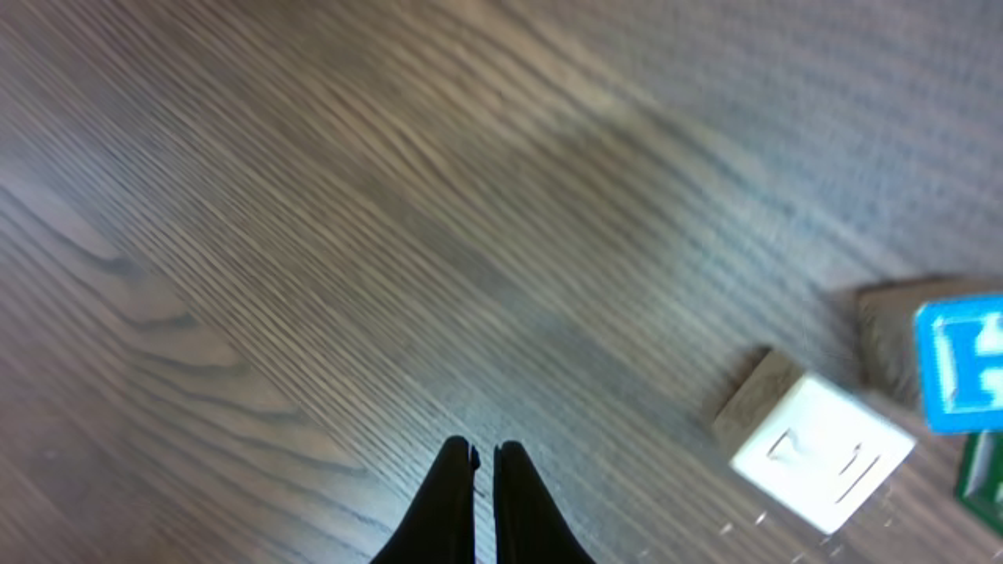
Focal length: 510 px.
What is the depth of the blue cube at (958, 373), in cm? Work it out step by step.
Actual span ≈ 3.0 cm
Edges: (958, 300), (958, 431)
Apparent span = 431 − 300 = 131 px
Depth = focal length × actual span ÷ apparent span = 510 × 3.0 ÷ 131 = 11.7 cm
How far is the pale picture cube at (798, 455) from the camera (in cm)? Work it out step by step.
Actual span ≈ 3.1 cm
Edges: (771, 494), (844, 392)
Apparent span = √((844 − 771)² + (494 − 392)²) = 125 px
Depth = focal length × actual span ÷ apparent span = 510 × 3.1 ÷ 125 = 12.6 cm
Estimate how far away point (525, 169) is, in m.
0.165
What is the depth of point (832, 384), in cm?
14.8
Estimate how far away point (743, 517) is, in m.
0.158
